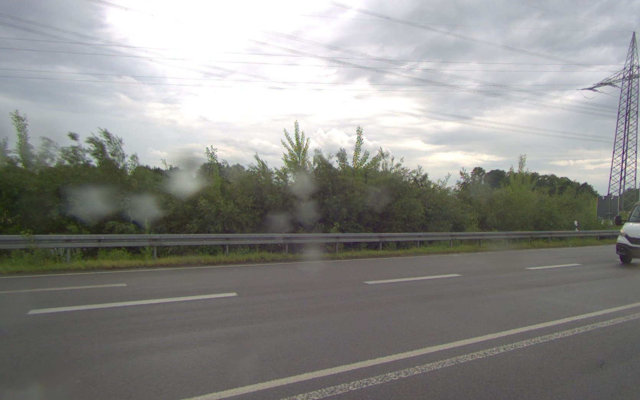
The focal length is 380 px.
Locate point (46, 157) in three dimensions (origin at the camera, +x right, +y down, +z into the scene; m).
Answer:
(-10.64, -1.59, 14.75)

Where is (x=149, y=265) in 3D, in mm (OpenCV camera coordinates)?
(-4478, 1651, 9843)

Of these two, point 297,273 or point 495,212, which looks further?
point 495,212

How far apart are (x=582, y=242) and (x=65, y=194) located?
24.8 meters

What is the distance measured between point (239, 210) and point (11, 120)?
9388 mm

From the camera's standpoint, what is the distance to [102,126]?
14.7 metres

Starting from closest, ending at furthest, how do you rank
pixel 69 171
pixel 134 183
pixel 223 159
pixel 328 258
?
pixel 328 258
pixel 69 171
pixel 134 183
pixel 223 159

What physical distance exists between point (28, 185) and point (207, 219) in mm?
5891

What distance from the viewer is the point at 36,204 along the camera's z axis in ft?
43.1

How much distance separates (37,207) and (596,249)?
72.7 ft

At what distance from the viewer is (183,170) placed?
17.1 meters

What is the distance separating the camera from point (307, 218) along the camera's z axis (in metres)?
17.4

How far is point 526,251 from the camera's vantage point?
589 inches

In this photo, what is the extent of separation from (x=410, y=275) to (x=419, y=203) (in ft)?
37.2

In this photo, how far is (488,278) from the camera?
340 inches

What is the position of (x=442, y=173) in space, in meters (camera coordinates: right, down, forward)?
(8.08, -1.64, 24.74)

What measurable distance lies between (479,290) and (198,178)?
11.6m

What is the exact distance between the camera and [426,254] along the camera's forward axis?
13401 mm

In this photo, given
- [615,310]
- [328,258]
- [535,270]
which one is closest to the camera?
[615,310]

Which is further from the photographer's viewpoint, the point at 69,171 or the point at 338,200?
the point at 338,200

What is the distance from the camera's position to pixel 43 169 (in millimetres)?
12748

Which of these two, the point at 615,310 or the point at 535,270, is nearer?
the point at 615,310

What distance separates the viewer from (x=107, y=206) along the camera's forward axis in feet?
45.4
